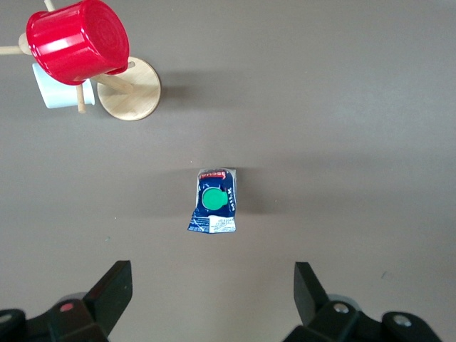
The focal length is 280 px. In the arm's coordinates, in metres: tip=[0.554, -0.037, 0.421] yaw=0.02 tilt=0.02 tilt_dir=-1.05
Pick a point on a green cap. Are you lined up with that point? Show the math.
Green cap: pixel (214, 197)
Going straight down, the gripper lands at: (221, 200)
Offset right in the image ≈ -0.010 m
Offset up in the image ≈ 0.005 m
Image right, in the arm's axes = (cos(yaw), sin(yaw)) = (cos(0.02), sin(0.02)) = (1.000, 0.020)
Image up, in the arm's axes = (-sin(yaw), cos(yaw)) = (-0.020, 1.000)
Move = offset right · image right + offset up · image up = -0.010 · (1.000, 0.020) + 0.005 · (-0.020, 1.000) = (-0.010, 0.005) m
New position = tip + move = (0.554, -0.037) + (-0.010, 0.005) = (0.544, -0.032) m
Distance to move = √((-0.010)² + 0.005²) = 0.011 m
Lined up (within 0.02 m)? 0.011 < 0.02, so yes
